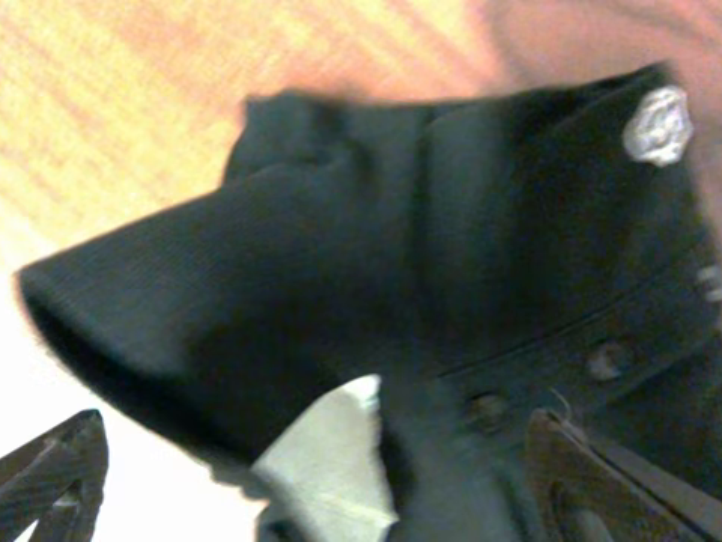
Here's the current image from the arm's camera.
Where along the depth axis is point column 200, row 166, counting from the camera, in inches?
7.7in.
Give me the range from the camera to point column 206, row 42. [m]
0.200m.
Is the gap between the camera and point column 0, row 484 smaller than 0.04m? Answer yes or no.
No.
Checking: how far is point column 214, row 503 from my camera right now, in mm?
189mm.
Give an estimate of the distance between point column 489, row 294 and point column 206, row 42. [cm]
15.3cm.
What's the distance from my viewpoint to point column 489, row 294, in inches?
6.5in.
